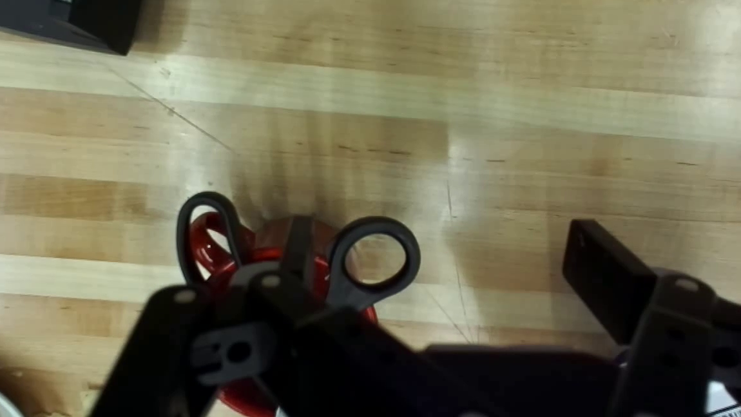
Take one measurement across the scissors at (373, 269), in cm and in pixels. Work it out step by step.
Physical size ≈ 4.0 cm
Edges: (372, 304), (375, 216)
Apparent size = sqrt((375 - 372)^2 + (304 - 216)^2) = 88 px
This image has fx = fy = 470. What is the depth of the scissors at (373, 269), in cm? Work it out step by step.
Distance = focal length * physical size / apparent size = 470 * 4.0 / 88 = 21.4 cm
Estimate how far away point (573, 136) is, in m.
0.290
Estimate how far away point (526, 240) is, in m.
0.302
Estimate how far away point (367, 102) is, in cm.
28.4
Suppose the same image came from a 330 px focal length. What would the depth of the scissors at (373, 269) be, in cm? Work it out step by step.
Distance = focal length * physical size / apparent size = 330 * 4.0 / 88 = 15.0 cm
